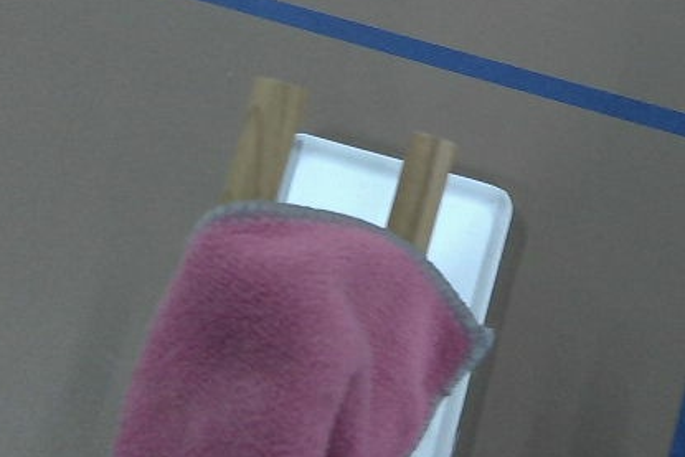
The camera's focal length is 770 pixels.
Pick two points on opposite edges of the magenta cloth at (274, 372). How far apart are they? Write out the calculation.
True span ~ 9.8 cm
Edges: (136, 372), (464, 372)
Span in the image = 464 - 136 = 328 px
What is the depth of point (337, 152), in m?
0.342
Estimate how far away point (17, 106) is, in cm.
36.0
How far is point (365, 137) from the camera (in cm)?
34.5
